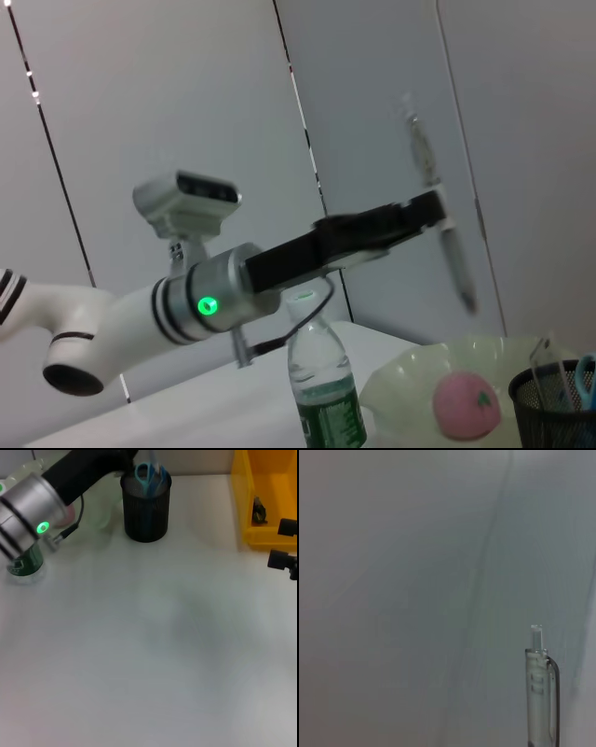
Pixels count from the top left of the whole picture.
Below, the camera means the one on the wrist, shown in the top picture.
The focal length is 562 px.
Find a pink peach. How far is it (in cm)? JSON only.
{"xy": [463, 406], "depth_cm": 54.0}
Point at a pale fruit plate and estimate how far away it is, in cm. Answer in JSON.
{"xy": [403, 381], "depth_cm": 61.4}
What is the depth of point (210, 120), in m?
0.910
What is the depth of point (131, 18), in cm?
86.3
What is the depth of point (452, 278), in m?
0.716
